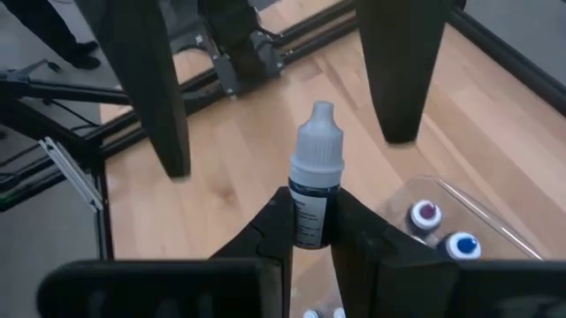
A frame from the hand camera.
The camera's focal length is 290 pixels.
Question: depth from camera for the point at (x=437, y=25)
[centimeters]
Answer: Roughly 7.2 cm

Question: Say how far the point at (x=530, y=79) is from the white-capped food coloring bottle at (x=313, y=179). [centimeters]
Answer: Roughly 50.4 cm

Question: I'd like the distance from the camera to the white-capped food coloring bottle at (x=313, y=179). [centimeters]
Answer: Roughly 9.2 cm

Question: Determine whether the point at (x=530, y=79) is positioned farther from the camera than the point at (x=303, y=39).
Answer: No

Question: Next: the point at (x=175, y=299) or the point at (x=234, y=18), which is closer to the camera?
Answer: The point at (x=175, y=299)

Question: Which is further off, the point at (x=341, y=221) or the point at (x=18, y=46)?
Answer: The point at (x=18, y=46)

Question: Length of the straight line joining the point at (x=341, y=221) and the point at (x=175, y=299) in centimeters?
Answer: Roughly 5.7 cm

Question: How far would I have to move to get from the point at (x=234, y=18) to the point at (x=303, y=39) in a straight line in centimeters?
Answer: Roughly 17.6 cm

